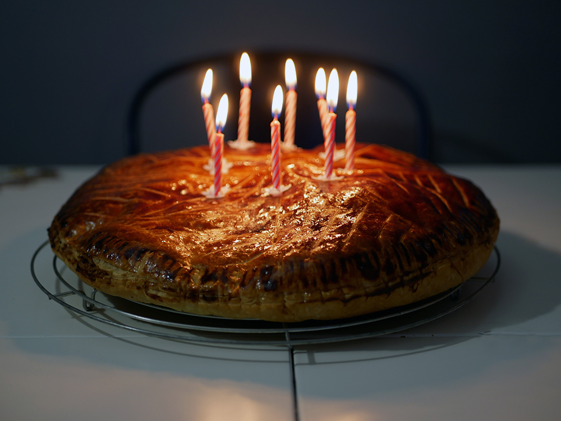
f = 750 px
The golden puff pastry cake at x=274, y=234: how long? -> Somewhere around 10 inches.
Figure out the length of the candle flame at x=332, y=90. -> 1 inch or so.
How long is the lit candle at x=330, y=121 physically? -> About 3 inches, I think.
